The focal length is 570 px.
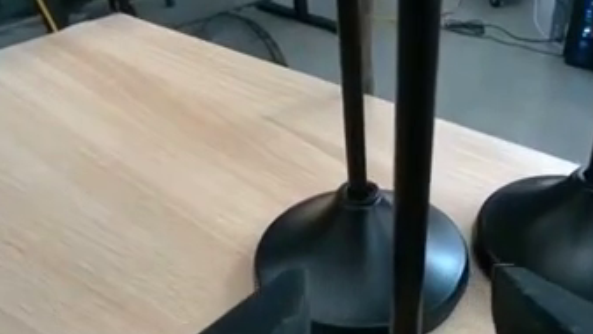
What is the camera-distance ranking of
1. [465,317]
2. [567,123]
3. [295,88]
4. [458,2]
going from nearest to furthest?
[465,317]
[295,88]
[567,123]
[458,2]

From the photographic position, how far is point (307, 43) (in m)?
3.082

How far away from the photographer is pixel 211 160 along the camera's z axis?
0.810 feet

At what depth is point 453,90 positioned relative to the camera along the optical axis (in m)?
2.491

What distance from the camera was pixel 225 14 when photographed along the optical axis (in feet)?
11.681

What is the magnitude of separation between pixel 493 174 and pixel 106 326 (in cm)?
15.0

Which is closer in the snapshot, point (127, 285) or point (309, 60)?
point (127, 285)

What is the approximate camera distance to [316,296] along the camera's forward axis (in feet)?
0.527

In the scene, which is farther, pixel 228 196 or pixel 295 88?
pixel 295 88

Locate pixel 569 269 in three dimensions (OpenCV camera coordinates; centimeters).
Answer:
(7.9, 3.0, 15.6)

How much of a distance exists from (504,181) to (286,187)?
0.085 meters

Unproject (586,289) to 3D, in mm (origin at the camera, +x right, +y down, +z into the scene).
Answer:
(82, 35, 152)

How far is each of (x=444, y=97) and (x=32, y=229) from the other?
237.5cm

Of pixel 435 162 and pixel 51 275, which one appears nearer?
pixel 51 275

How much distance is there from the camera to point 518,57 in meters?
2.758

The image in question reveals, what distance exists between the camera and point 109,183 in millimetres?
239

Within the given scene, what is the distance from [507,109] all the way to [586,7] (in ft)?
2.216

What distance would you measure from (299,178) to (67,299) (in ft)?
0.306

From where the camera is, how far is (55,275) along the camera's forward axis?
0.635 feet

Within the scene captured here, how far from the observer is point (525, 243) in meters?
0.166

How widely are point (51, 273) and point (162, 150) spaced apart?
0.079m

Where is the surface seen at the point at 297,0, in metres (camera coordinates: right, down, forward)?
(0.015, -0.944, 3.304)

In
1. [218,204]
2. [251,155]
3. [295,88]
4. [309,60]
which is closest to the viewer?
[218,204]
